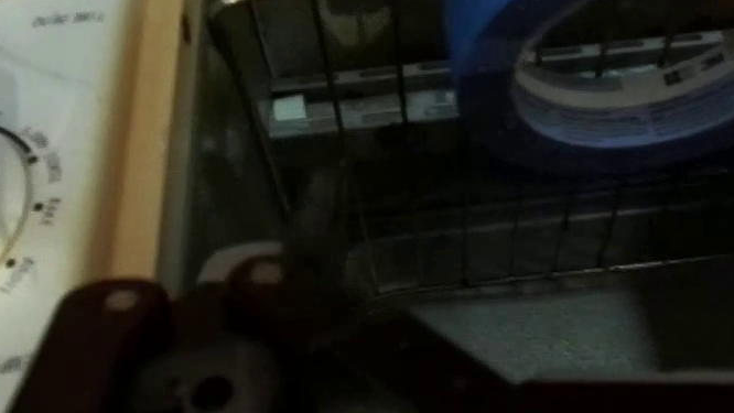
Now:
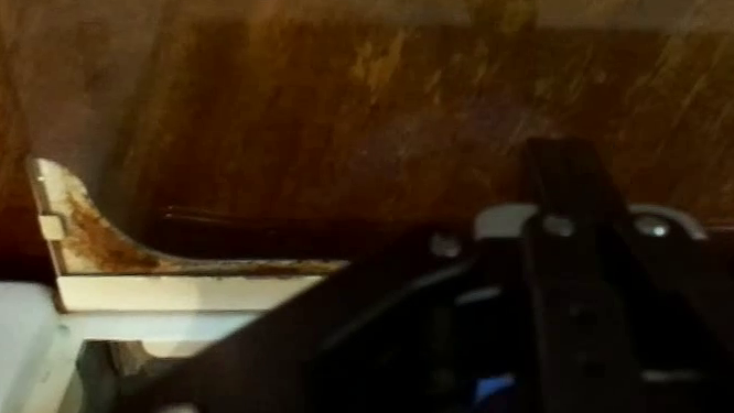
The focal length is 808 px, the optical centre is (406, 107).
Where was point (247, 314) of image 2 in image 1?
out of view
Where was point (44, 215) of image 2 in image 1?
out of view
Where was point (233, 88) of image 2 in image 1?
out of view
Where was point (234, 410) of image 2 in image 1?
on the gripper
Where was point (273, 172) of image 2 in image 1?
out of view
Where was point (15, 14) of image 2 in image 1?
out of view
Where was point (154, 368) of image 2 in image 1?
out of view
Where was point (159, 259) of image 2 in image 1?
out of view
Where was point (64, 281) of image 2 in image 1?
out of view
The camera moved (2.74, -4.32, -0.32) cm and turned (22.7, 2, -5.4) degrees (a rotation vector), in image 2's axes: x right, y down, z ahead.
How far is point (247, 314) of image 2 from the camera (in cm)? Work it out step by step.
Match in image 1: out of view, so can't triangulate
Estimated depth ≈ 23.1 cm
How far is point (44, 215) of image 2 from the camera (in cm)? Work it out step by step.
Match in image 1: out of view, so can't triangulate
Estimated depth ≈ 20.9 cm
